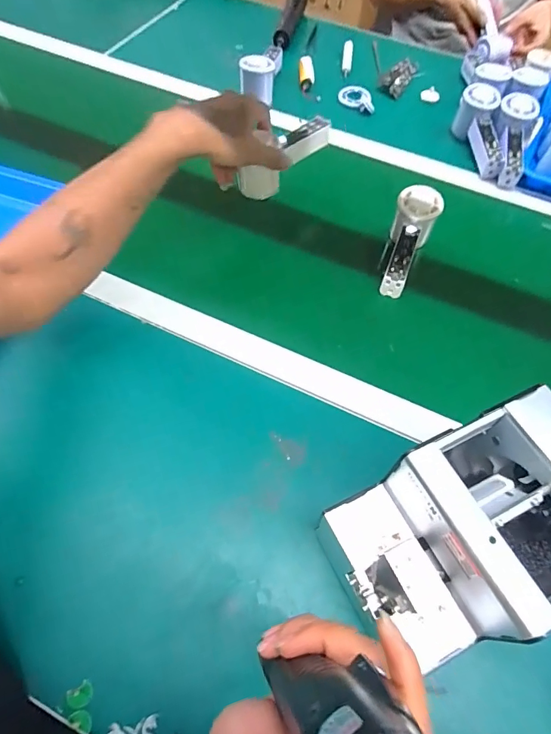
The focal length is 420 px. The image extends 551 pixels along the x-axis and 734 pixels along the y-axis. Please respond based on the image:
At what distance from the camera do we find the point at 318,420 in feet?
1.428

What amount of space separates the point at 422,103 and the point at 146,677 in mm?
970

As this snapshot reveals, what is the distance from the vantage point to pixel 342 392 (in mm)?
462

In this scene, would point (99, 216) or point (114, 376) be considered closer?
point (99, 216)

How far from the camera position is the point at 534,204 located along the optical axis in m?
0.675

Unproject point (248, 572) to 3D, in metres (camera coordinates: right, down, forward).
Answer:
(-0.024, 0.184, 0.354)

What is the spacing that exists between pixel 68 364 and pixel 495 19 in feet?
3.647

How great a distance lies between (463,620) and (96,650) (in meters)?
0.288

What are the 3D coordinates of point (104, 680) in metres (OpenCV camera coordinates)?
(-0.137, 0.252, 0.311)

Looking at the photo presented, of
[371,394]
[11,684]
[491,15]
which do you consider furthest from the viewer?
[491,15]

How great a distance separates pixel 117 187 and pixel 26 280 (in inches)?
4.77

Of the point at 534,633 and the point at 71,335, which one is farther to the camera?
the point at 71,335

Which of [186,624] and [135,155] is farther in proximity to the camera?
[135,155]

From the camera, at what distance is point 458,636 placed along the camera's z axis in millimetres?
264

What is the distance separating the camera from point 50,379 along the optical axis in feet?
1.553

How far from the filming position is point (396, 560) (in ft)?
0.884

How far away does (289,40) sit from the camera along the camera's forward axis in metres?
0.913

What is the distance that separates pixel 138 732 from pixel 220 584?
0.119 m

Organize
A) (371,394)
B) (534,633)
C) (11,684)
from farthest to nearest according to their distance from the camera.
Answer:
1. (371,394)
2. (11,684)
3. (534,633)

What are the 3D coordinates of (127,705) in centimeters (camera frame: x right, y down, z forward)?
(-11.6, 26.5, 30.2)

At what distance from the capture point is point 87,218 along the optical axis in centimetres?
40.4

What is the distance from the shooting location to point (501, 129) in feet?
2.262

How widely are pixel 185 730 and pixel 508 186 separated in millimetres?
796
